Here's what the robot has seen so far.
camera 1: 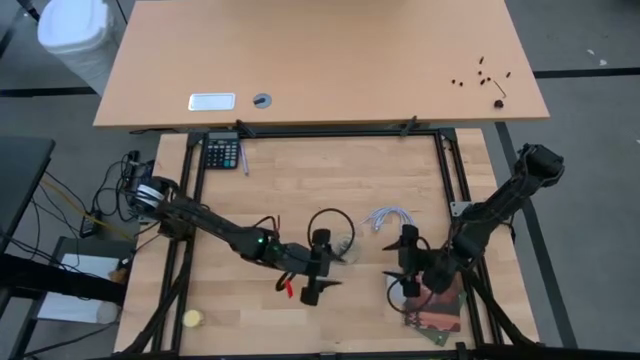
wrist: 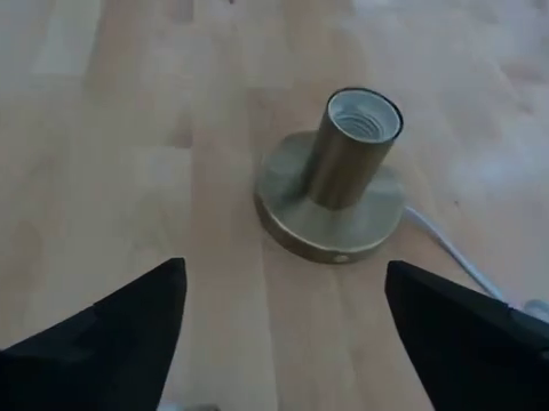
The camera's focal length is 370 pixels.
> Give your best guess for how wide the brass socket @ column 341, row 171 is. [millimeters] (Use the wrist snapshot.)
97
